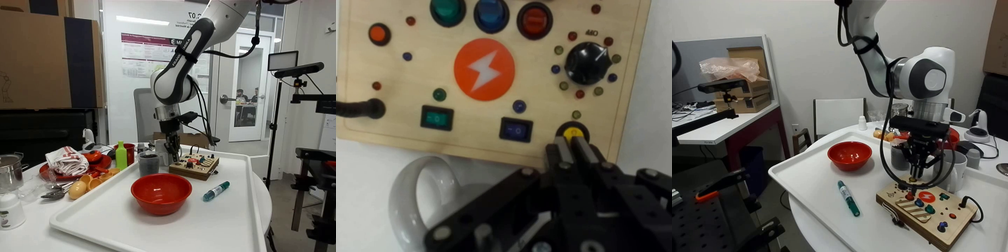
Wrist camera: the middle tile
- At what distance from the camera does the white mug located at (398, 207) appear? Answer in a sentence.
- It's about 13.5 centimeters away.
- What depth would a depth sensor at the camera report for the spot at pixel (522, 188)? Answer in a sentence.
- I'd say 10.7 centimeters.
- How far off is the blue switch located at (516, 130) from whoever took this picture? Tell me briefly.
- Close to 17.1 centimeters.
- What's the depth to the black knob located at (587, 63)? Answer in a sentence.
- That's 15.1 centimeters.
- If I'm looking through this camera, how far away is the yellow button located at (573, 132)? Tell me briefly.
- Approximately 16.7 centimeters.
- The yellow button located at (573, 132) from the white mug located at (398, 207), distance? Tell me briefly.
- Straight line: 11.1 centimeters.
